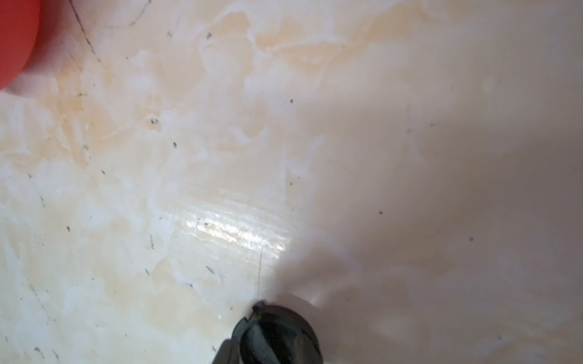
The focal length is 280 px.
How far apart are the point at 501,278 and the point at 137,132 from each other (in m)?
0.135

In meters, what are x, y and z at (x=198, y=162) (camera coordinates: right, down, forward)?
(-0.036, -0.007, 0.106)

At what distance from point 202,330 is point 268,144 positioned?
0.274 feet

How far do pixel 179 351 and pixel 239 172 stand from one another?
3.46 inches

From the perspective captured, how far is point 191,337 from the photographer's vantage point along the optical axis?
12.1 cm

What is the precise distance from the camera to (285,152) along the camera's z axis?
3.83 inches

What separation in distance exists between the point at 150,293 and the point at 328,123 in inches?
4.17

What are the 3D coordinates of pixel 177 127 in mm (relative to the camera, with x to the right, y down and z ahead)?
(-45, -20, 105)

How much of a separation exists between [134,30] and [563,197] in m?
0.145

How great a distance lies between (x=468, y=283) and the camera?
9.1 centimetres

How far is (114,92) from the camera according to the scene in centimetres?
10.9

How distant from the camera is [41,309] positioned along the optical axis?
0.145m

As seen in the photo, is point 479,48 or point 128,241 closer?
point 479,48

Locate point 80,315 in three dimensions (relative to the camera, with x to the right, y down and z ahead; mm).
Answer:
(-114, 67, 137)

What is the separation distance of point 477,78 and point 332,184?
4.7 cm

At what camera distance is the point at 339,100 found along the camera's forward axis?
0.297 feet

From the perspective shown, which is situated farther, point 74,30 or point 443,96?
point 74,30

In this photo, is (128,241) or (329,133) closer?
(329,133)

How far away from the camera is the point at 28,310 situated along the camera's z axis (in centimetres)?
14.8

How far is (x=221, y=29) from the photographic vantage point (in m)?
0.095

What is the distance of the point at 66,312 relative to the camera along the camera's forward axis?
5.51 inches
